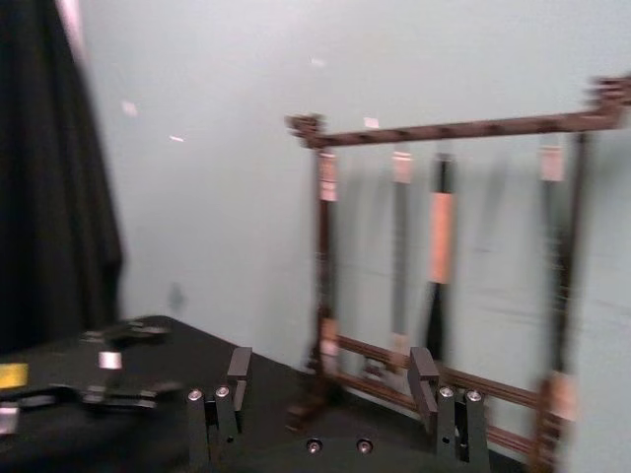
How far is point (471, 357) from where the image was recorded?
0.413 meters

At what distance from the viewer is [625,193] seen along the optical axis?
31.4 centimetres

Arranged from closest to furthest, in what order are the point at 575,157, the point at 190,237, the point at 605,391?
1. the point at 575,157
2. the point at 605,391
3. the point at 190,237

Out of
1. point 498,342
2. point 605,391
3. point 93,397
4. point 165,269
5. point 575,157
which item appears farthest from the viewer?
point 165,269

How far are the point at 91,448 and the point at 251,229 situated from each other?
353 millimetres

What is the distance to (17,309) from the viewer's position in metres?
0.849

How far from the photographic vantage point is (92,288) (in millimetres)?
915

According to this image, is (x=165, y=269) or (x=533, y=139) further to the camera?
(x=165, y=269)

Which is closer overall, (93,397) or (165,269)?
(93,397)

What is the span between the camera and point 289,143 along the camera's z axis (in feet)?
1.819

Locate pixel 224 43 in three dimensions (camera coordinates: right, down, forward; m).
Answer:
(-0.142, -0.308, 0.616)

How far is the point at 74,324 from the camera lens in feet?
2.924

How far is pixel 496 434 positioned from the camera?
35.3 centimetres

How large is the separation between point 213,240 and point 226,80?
27.5 centimetres

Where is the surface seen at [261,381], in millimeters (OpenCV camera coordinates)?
(-74, 209, 559)

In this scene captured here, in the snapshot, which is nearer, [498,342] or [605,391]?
[605,391]

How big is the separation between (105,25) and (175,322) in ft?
2.244

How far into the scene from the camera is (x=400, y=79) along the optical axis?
435mm

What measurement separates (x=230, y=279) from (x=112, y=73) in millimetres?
571

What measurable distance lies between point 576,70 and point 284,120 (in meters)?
0.350

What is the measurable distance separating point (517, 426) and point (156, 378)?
1.567ft

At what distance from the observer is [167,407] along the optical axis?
49.8 centimetres

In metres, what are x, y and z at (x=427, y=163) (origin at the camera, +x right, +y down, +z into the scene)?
(0.124, -0.080, 0.422)
